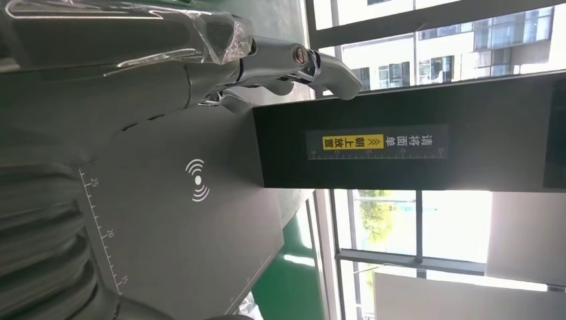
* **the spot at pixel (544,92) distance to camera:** 0.297 m
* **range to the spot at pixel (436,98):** 0.338 m
